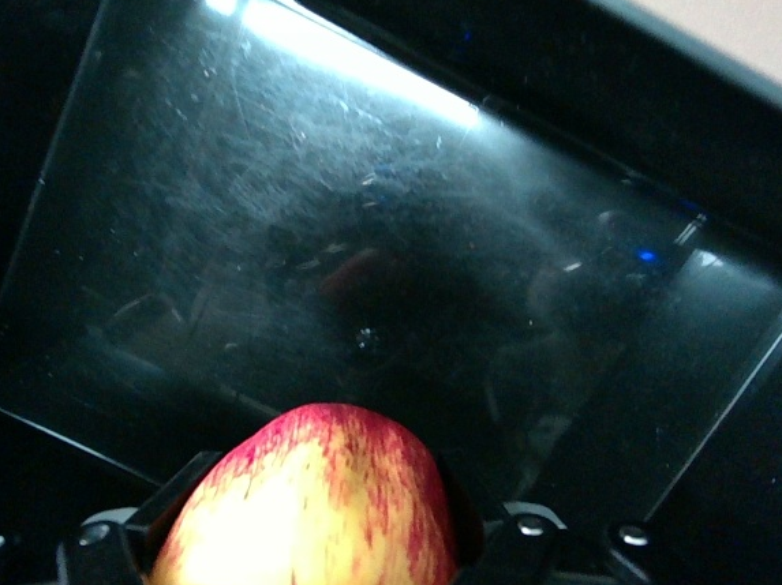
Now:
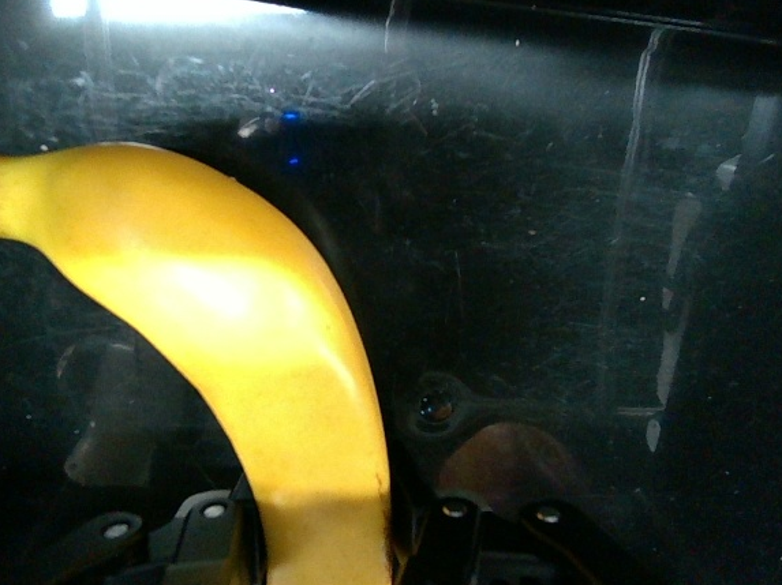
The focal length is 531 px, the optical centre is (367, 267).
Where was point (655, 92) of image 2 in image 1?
[572, 198]
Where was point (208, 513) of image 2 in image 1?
on the gripper
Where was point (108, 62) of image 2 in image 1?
[258, 51]
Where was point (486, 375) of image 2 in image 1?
[402, 341]
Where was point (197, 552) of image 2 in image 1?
on the gripper
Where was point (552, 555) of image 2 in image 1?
on the gripper
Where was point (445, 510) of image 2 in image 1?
on the gripper
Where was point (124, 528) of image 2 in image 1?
on the gripper
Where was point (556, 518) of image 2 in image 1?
on the gripper
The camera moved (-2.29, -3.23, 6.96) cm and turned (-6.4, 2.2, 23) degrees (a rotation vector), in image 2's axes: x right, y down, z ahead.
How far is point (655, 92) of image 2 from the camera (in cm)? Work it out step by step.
In image 1: (572, 198)
Lens distortion: small
Corrected for the turn = (572, 198) rotated by (6.4, -2.2, -23) degrees = (499, 67)
Shift in x = 499 - 655 = -156 px
Pixels from centre = 499 - 367 = 132 px
Depth = (focal length * move right - pixels from centre * move ahead) / shift = (531 * (-2.29) - 132 * 6.96) / (-156) = (-1215.99 - 918.72) / (-156) = -2134.71 / (-156) = 13.7 cm
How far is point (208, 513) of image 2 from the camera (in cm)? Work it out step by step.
In image 1: it moves with the camera, so can't triangulate
Depth by eye: about 11.6 cm
